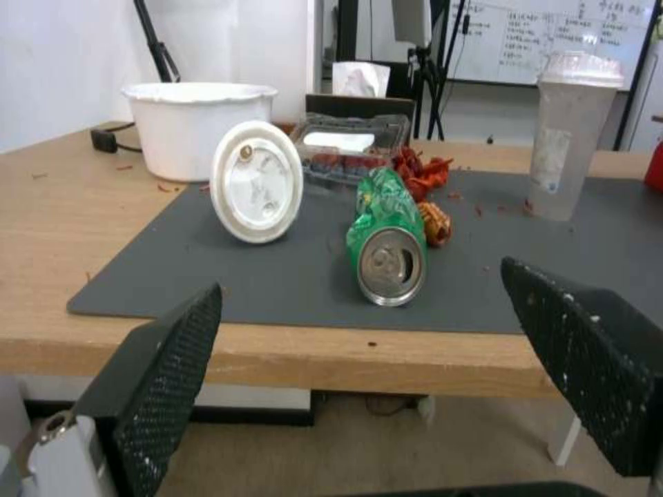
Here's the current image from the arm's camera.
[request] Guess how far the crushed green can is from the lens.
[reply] 10.1 inches
